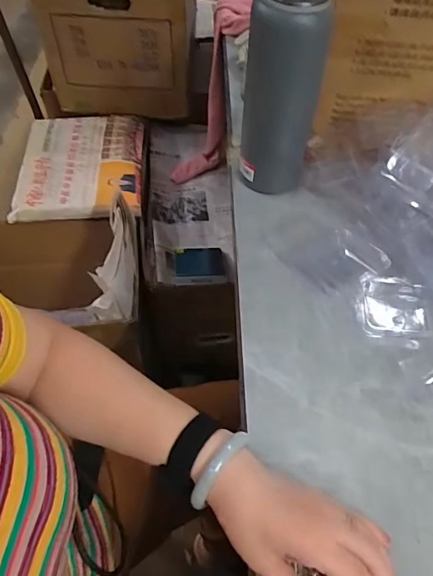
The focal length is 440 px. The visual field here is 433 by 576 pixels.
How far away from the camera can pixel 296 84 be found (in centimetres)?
48.5

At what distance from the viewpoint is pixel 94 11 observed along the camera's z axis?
1028 millimetres

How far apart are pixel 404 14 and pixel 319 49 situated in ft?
0.456

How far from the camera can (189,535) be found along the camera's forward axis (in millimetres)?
1056

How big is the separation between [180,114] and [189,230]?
33.3 cm

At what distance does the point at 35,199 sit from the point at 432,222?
833 millimetres

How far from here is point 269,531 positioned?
0.305 m

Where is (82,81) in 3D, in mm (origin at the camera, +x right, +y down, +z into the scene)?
(-335, -518, 1153)

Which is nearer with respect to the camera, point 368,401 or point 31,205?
point 368,401

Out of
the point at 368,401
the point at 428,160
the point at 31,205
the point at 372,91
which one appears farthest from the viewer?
the point at 31,205

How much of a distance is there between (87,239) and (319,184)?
67.5cm

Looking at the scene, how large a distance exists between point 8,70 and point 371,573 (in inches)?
96.87

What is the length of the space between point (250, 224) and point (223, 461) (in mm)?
322

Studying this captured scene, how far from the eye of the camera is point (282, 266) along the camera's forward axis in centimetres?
52.3

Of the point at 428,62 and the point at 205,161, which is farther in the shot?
the point at 205,161

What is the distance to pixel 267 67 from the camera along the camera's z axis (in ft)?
1.602

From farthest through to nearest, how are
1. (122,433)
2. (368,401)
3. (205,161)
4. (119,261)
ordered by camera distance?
(205,161) > (119,261) > (368,401) > (122,433)

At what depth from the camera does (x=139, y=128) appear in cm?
117.4

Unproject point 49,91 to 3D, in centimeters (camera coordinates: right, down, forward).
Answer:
(-46.8, -54.9, 129.4)

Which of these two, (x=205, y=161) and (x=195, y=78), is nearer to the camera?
(x=205, y=161)

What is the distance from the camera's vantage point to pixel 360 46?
0.531 metres

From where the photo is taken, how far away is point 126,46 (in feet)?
3.547

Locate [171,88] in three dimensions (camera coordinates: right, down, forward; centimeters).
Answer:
(-11.1, -49.5, 113.3)
